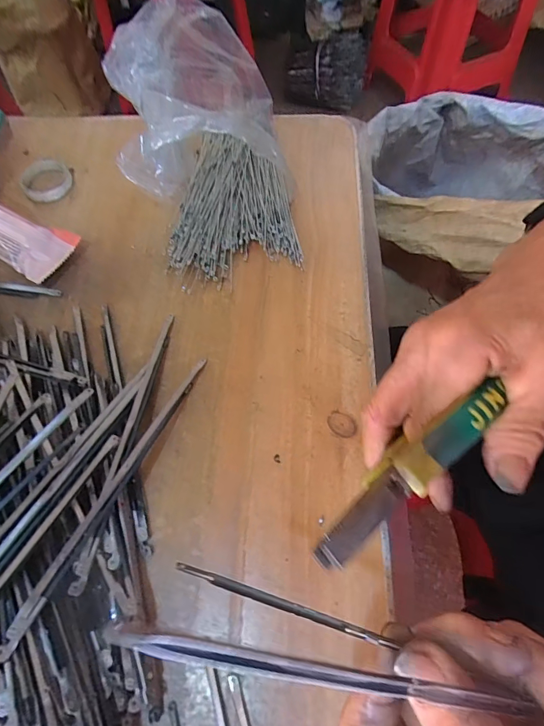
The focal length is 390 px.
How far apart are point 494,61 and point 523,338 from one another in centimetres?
161.1

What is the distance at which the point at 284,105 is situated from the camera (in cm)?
143.0

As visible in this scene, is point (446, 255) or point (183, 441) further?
point (446, 255)

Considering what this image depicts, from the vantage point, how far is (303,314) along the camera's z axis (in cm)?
30.7

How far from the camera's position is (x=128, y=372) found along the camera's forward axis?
29.0cm

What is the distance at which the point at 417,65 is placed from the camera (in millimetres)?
1389

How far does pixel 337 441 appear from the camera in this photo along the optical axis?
260 millimetres

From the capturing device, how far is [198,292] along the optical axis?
31.9 cm

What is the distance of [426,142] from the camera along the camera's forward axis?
0.656 m

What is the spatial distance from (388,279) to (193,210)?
332 mm

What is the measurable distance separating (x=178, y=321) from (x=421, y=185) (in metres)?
0.621

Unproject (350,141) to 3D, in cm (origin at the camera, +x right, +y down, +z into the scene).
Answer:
(7.9, -22.3, 40.1)

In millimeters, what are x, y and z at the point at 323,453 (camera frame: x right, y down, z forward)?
(34, 59, 256)

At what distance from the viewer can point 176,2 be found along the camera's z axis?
324 mm

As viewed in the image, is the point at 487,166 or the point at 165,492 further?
the point at 487,166

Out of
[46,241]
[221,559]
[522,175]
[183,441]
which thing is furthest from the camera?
[522,175]

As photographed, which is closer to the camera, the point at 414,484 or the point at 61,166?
the point at 414,484

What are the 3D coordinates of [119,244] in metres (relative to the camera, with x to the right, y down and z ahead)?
(-0.133, -0.103, 0.348)

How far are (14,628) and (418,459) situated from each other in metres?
0.199

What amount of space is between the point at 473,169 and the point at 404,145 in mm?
130

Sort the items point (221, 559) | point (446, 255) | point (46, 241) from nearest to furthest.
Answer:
point (221, 559) → point (46, 241) → point (446, 255)

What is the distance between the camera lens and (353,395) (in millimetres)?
273

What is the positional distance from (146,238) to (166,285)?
5.7 cm
